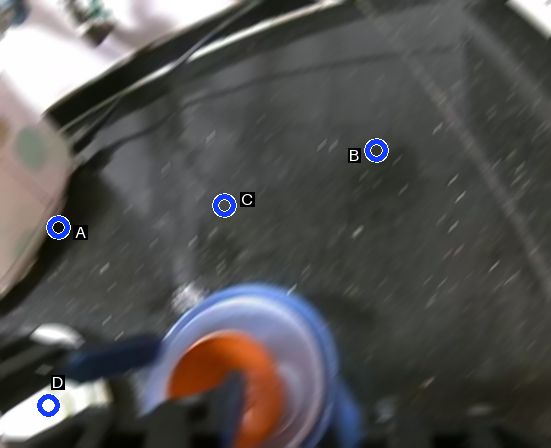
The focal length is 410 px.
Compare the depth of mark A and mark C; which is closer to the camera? mark C
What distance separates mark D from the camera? approximately 0.263 m
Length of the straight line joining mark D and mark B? approximately 0.315 m
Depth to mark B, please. approximately 0.307 m
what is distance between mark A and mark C approximately 0.210 m
